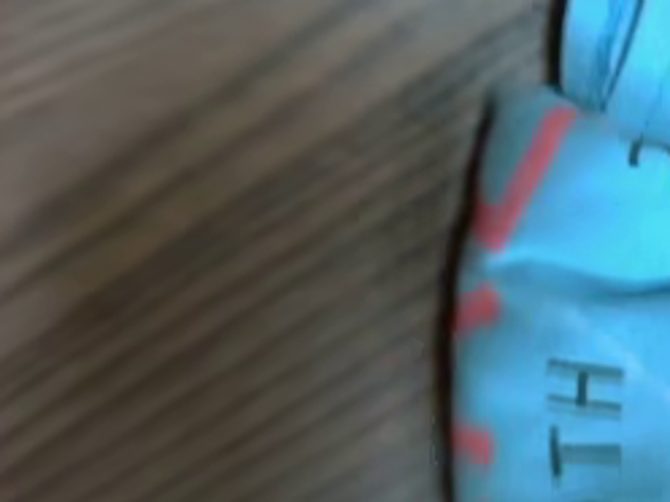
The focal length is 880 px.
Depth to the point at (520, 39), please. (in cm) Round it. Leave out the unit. 19
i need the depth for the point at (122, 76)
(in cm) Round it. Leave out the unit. 20
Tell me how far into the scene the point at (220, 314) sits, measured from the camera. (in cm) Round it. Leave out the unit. 20
